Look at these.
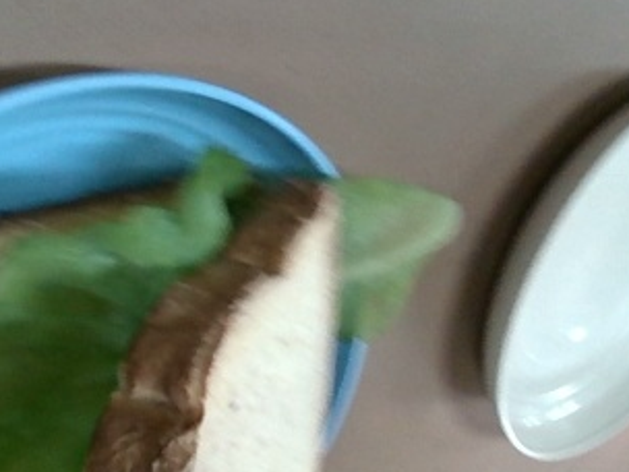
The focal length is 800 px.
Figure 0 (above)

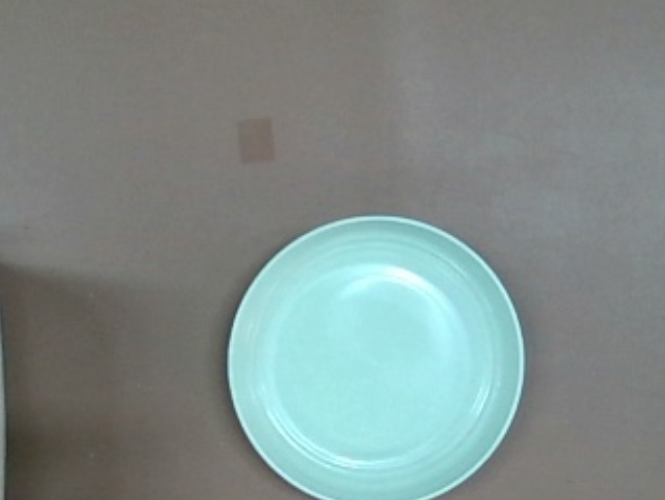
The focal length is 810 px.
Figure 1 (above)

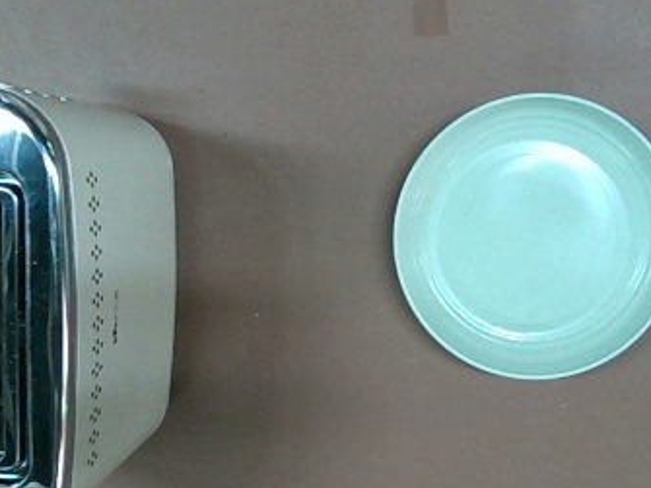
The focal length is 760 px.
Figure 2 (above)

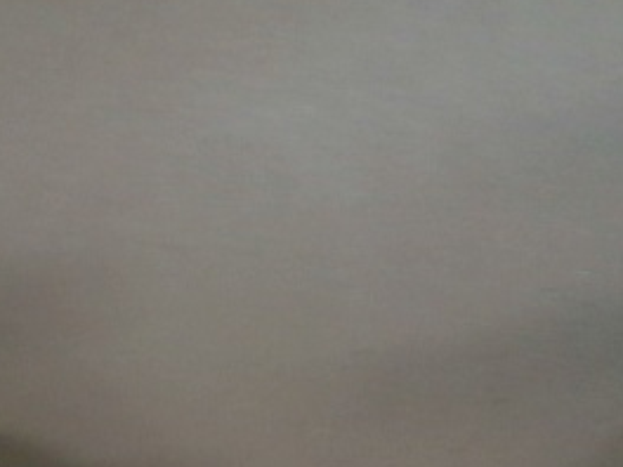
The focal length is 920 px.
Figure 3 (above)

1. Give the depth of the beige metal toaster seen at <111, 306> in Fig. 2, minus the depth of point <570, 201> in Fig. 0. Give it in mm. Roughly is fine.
106 mm
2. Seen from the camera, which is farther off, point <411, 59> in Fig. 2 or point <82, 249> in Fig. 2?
point <411, 59> in Fig. 2
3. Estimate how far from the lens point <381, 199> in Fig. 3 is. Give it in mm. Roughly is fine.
367 mm
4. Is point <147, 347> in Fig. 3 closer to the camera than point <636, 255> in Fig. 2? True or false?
true
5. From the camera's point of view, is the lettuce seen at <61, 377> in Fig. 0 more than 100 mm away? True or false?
true
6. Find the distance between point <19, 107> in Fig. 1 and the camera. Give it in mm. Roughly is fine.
561 mm
